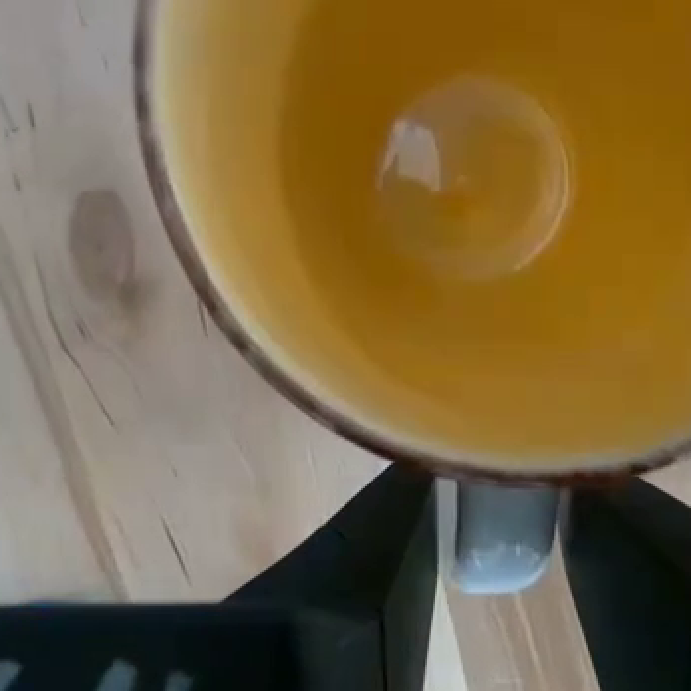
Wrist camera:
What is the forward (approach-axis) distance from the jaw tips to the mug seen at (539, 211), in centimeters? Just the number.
5.2
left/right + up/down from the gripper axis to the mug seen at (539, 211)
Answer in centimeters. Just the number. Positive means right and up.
+1.1, +3.5
